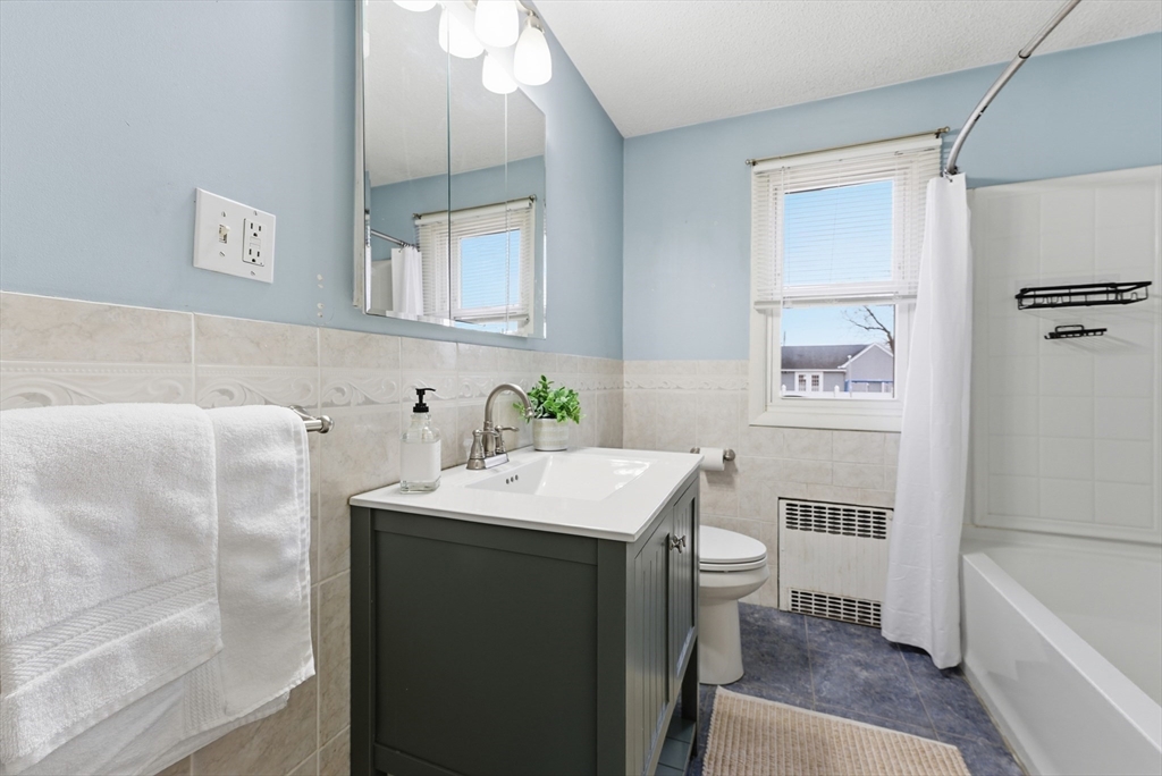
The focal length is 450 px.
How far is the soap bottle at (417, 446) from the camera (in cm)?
97.4
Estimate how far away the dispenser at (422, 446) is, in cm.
97.4
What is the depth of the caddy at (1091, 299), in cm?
171.2
